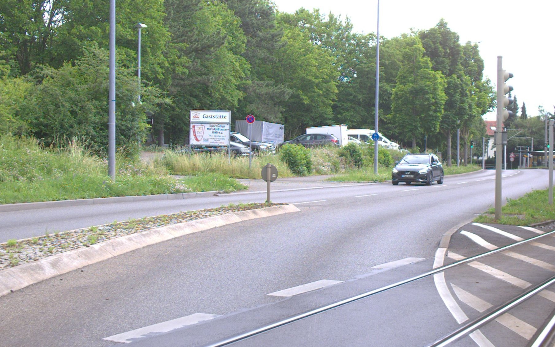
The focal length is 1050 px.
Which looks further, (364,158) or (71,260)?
(364,158)

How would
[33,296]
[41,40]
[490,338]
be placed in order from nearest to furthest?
[490,338]
[33,296]
[41,40]

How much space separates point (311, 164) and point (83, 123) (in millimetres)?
18669

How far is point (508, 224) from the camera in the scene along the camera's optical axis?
21.8 meters

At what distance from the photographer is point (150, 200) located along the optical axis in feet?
89.6

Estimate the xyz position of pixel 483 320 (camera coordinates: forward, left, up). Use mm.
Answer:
(9660, -1891, -1338)

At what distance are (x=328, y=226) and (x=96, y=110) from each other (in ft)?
64.3

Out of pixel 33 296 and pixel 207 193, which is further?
pixel 207 193

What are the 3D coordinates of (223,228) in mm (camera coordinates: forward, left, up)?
(18697, 953, -981)

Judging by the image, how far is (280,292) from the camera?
11.1 metres

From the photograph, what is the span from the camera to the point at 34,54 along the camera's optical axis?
62818 millimetres

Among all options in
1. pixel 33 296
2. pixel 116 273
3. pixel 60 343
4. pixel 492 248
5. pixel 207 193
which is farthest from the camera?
pixel 207 193

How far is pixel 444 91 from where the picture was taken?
202 feet

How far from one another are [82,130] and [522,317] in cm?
2954

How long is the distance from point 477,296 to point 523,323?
1709 mm

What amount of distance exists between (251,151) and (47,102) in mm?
16122

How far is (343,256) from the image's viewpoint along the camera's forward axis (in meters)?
15.0

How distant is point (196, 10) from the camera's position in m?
73.9

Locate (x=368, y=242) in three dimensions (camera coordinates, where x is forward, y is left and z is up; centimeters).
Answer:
(1758, -153, -115)

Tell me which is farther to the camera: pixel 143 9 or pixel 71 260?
pixel 143 9

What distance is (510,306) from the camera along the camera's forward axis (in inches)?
415

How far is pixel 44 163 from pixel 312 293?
76.1 feet

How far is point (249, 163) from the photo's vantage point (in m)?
50.1
